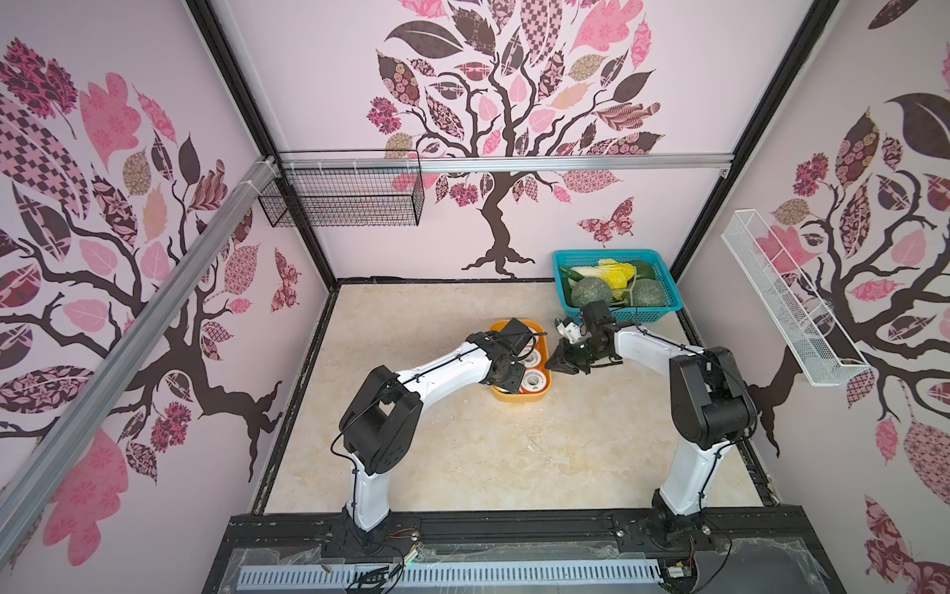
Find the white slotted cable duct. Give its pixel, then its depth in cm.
(562, 572), 71.6 cm
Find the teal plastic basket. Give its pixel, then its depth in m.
(563, 258), 1.183 m
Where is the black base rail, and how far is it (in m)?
(732, 552), 0.728 m
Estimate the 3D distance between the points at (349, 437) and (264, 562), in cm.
46.9
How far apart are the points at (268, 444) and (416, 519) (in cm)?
44.8
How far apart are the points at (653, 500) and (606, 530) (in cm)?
14.0
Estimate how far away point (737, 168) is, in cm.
93.7
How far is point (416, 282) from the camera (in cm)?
126.2
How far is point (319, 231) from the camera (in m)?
1.15
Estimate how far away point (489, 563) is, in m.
0.72
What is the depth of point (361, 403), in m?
0.51
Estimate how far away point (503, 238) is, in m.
1.17
